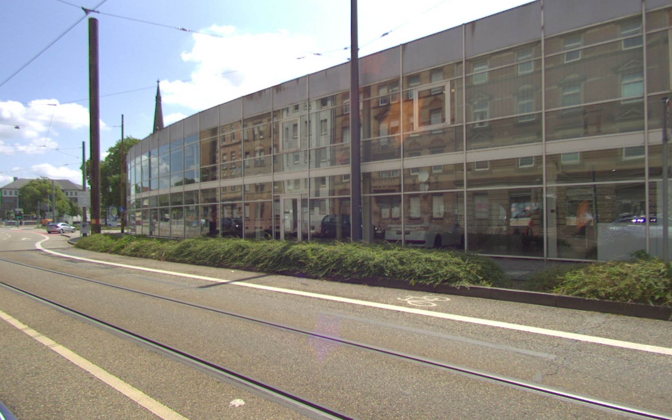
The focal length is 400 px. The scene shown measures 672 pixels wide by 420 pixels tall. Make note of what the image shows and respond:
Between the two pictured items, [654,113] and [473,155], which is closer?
[654,113]

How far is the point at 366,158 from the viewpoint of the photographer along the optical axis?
48.5 ft

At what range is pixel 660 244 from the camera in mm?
10038

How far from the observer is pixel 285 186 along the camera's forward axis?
62.0 ft

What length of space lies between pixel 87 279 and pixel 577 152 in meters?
13.0

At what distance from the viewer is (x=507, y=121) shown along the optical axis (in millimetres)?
11834

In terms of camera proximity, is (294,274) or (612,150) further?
(612,150)

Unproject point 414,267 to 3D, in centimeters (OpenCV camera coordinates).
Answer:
(157, 115, 823)

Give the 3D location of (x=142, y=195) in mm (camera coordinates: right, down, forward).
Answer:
(-14289, -1049, 28979)

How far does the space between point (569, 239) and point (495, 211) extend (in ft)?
91.8

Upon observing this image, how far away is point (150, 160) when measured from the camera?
91.5 feet

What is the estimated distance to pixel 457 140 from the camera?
41.7 ft

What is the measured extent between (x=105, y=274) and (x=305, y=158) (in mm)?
8722

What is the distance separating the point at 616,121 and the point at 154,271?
494 inches

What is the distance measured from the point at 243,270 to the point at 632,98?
10.8 metres

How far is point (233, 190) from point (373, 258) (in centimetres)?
1436

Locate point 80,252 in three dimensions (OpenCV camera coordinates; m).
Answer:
(-12.08, 1.97, 18.45)

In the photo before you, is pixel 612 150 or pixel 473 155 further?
pixel 473 155

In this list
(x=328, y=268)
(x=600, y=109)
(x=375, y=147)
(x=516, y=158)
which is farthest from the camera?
(x=375, y=147)

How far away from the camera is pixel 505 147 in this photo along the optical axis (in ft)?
38.7

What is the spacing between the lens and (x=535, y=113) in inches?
447

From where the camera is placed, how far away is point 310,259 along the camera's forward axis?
395 inches

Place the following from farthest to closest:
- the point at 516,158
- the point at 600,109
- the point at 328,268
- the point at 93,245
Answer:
the point at 93,245, the point at 516,158, the point at 600,109, the point at 328,268
